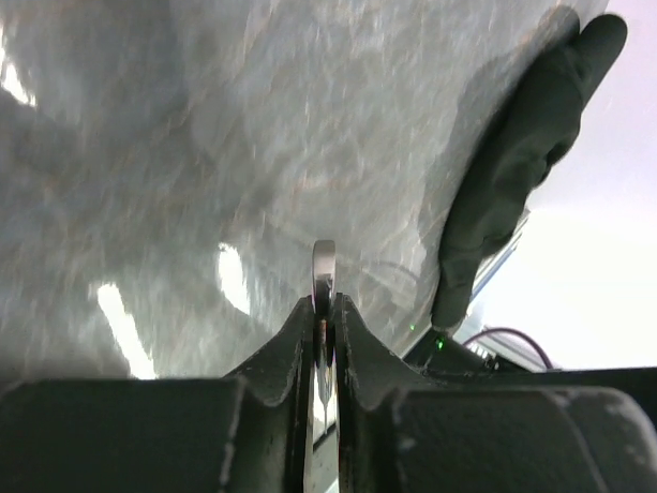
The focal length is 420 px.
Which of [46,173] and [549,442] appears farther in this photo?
[46,173]

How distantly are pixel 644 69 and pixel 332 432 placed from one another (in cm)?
51.1

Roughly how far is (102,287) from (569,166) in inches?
23.93

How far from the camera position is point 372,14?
16.2 cm

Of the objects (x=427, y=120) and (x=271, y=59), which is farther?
(x=427, y=120)

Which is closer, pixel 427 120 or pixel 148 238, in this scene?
pixel 148 238

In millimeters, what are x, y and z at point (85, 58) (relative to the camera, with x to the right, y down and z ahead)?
(-55, -42, 94)

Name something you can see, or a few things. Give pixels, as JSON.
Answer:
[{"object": "knife", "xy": [324, 267]}]

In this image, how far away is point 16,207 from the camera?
97 millimetres

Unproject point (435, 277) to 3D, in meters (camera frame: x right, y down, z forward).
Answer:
(0.103, 0.029, 0.403)

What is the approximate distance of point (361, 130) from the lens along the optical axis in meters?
0.193

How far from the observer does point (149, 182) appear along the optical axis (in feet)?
0.396

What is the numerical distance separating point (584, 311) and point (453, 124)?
563mm

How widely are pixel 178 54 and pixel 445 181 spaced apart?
23.2 cm

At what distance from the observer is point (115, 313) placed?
0.132 meters

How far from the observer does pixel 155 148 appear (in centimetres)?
11.7

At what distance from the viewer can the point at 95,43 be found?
0.094 m

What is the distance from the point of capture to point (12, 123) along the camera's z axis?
0.089 metres
